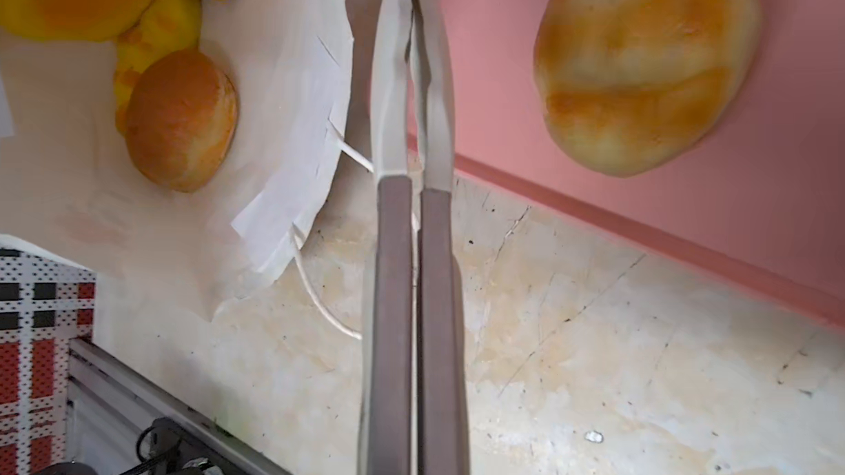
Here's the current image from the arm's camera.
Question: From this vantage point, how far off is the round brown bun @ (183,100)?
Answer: 31.2 centimetres from the camera.

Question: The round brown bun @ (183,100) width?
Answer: Best guess: 7.3 centimetres.

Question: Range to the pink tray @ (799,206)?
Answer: Its depth is about 17.1 centimetres.

